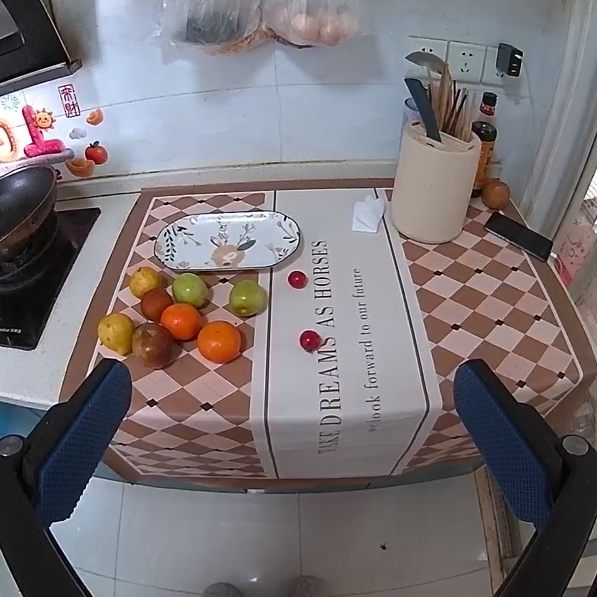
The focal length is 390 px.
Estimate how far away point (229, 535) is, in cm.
96.0
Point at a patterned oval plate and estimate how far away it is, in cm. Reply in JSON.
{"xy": [216, 241], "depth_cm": 74.7}
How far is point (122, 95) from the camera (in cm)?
74.4
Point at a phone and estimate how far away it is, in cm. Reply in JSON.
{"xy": [499, 224], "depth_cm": 75.7}
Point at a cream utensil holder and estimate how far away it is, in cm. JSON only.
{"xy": [436, 176], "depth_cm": 63.6}
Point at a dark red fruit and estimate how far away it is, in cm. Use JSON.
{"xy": [310, 340], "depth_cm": 57.4}
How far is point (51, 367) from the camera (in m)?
0.547
